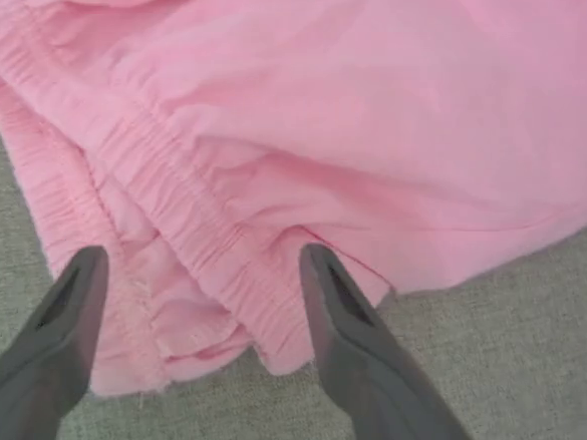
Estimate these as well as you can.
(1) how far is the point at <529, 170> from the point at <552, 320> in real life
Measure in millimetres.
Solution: 57 millimetres
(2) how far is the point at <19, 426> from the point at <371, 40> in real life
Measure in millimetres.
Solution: 139 millimetres
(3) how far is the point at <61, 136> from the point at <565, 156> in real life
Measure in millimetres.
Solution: 164 millimetres
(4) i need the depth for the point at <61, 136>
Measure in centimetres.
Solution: 12.9 centimetres
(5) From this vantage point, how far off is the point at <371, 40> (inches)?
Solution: 6.1 inches
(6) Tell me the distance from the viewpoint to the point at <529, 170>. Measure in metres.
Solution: 0.171 metres
